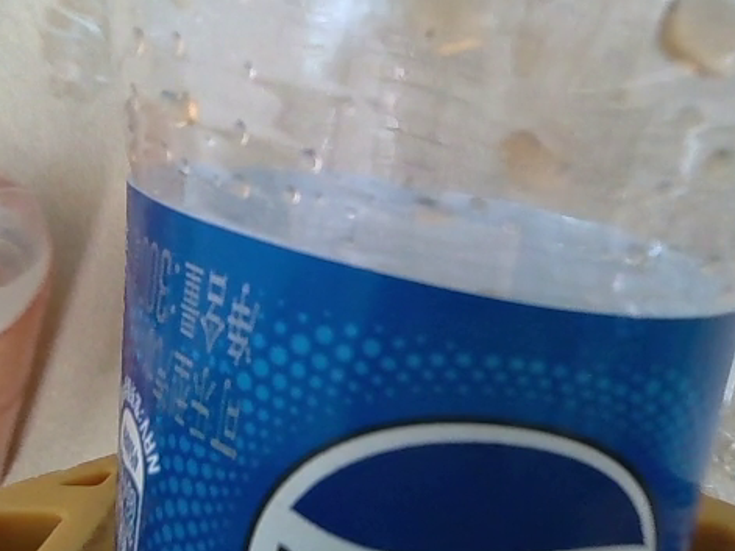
Is it the blue label at (428,514) or the spot at pixel (89,503) that's farther from the camera? the spot at pixel (89,503)
What's the depth of the spot at pixel (19,225) in this frame? A rough figure will do. 0.11 m
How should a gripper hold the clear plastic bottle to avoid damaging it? Gently, without squeezing hard.
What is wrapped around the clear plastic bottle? A blue printed label.
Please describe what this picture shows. The picture shows a close-up of a clear plastic bottle with a blue label bearing light blue dots and part of a white-outlined logo, with yellow parts near the bottom and a pinkish, cup-like object at the left edge.
Who is nearer to the camera, the spot at pixel (704,500) or the spot at pixel (5,95)? the spot at pixel (704,500)
